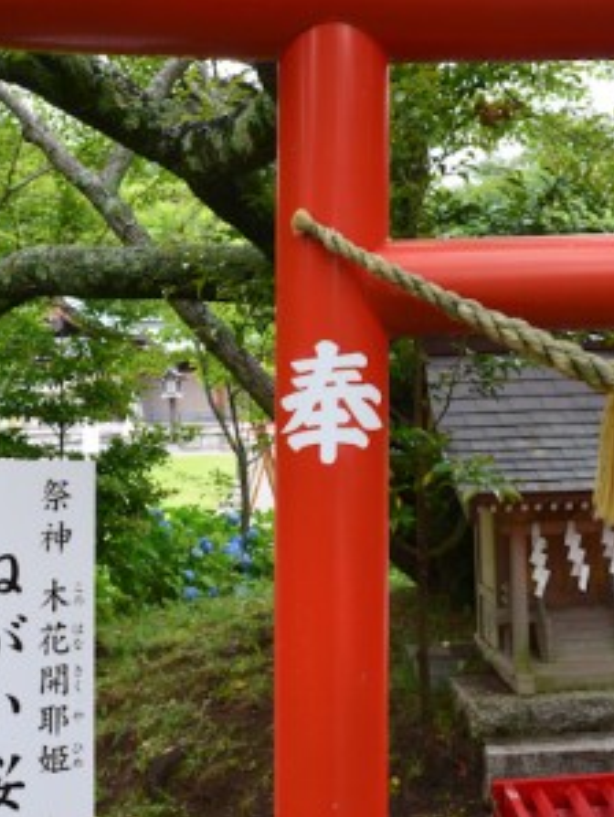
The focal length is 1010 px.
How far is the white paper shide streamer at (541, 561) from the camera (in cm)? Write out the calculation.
Endpoints: (536, 523), (543, 598)
True size ~ 30.4 cm
Size in the image = sqrt((543 - 536)**2 + (598 - 523)**2) = 75 px
Depth = focal length * true size / size in the image = 1010 * 30.4 / 75 = 409.4 cm
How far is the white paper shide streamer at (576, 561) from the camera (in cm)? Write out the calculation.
Endpoints: (567, 522), (585, 592)
True size ~ 29.7 cm
Size in the image = sqrt((585 - 567)**2 + (592 - 522)**2) = 72 px
Depth = focal length * true size / size in the image = 1010 * 29.7 / 72 = 416.6 cm
